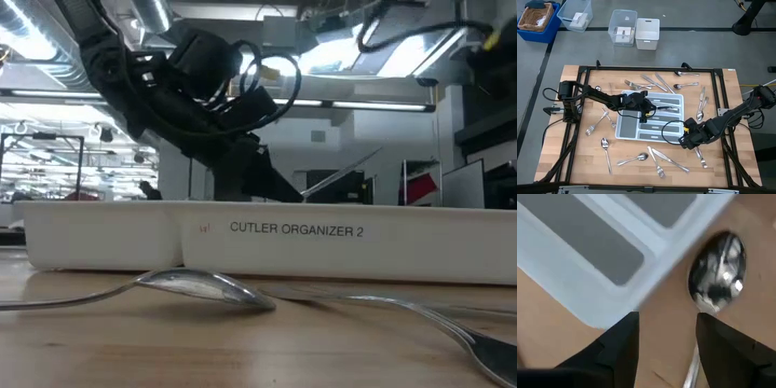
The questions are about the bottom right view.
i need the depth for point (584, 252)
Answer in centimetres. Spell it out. Eighteen centimetres
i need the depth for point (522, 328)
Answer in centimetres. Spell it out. Twenty centimetres
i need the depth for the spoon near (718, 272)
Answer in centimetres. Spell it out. Sixteen centimetres
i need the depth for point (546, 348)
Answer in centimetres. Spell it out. Twenty centimetres
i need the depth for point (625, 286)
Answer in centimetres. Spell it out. Seventeen centimetres
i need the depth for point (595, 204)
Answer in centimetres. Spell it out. Seventeen centimetres
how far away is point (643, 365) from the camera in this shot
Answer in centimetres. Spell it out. Nineteen centimetres
